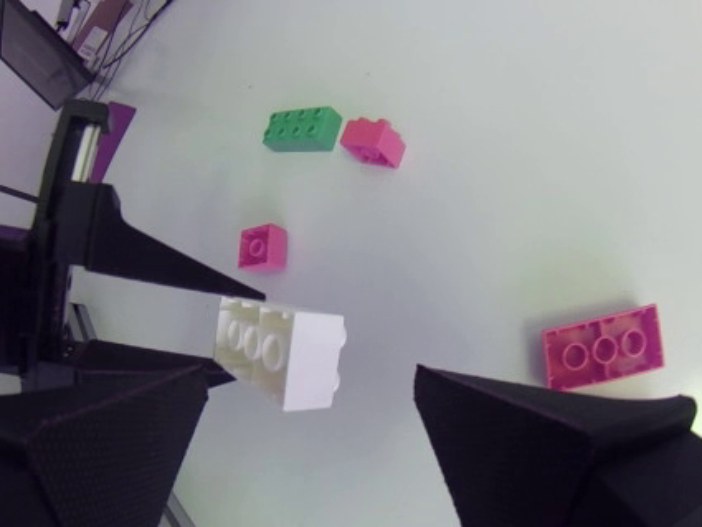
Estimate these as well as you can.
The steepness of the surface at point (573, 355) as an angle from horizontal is 5 degrees.
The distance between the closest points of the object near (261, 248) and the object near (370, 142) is 0.075 m.
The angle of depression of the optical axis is 57 degrees.
